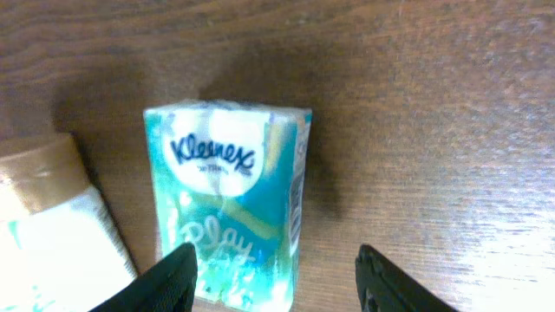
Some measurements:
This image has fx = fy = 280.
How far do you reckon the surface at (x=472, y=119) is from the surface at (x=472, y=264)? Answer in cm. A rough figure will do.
5
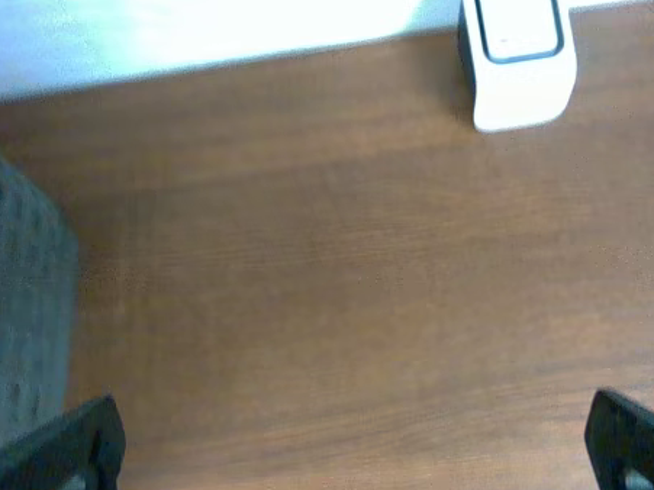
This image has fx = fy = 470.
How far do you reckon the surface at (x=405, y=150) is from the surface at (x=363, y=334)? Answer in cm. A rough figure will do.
19
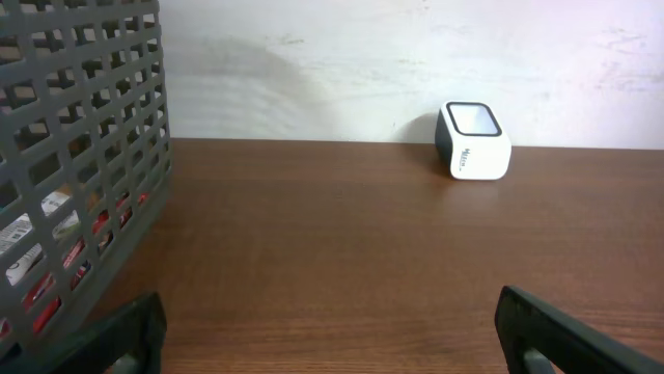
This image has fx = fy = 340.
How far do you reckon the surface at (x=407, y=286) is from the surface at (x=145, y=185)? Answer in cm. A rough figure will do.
30
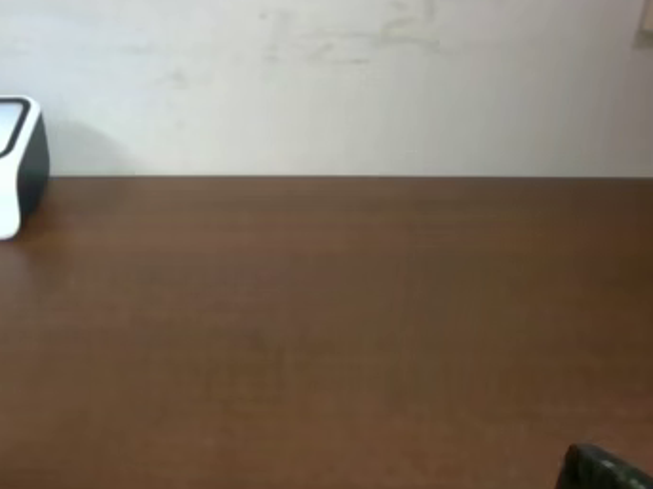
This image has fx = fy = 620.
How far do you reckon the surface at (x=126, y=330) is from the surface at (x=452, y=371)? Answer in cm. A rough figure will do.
21
